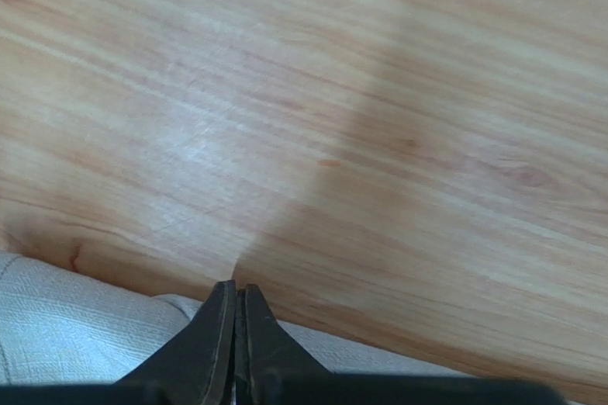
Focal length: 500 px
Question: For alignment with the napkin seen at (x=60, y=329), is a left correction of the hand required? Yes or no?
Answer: yes

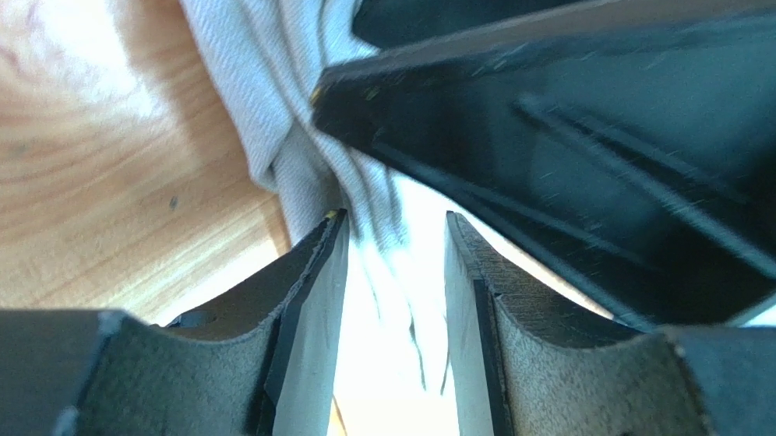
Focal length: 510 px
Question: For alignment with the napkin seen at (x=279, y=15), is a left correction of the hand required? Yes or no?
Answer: yes

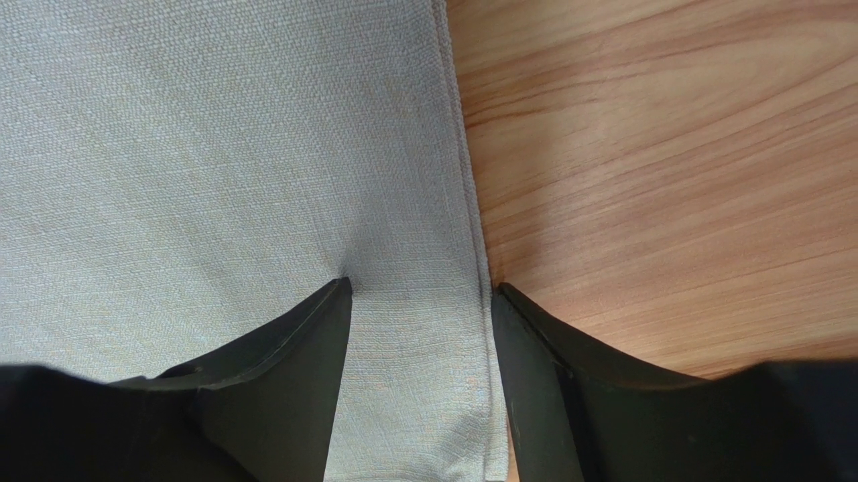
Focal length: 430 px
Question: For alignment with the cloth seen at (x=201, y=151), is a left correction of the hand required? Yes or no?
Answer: yes

